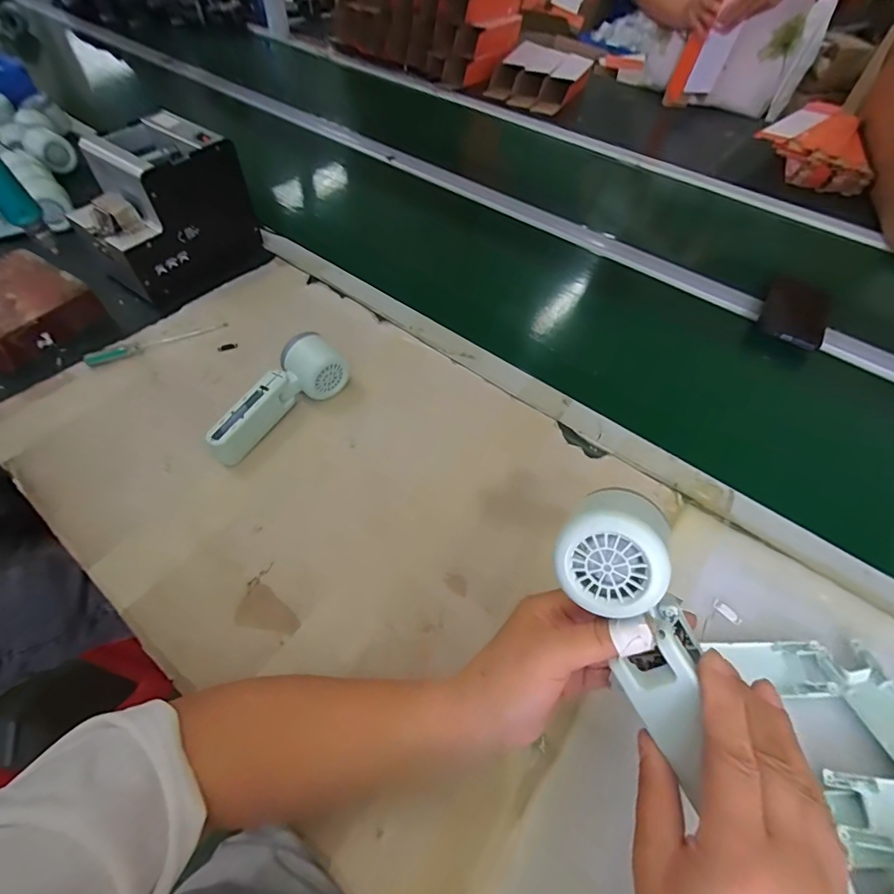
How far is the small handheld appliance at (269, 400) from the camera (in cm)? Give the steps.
Opposite edges: (219, 461), (332, 347)
Real span ≈ 16.7 cm
Apparent span = √((332 - 219)² + (461 - 347)²) = 161 px
Focal length ≈ 460 px
Depth = focal length × real span / apparent span = 460 × 16.7 / 161 = 47.7 cm
